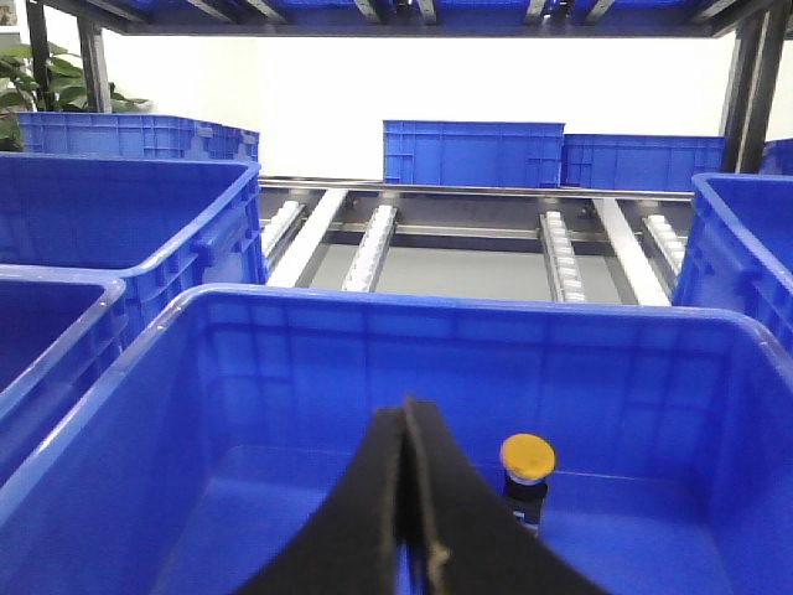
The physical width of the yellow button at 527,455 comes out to 37 millimeters.
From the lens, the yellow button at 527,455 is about 433 millimeters away.
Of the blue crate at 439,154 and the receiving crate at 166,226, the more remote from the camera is the blue crate.
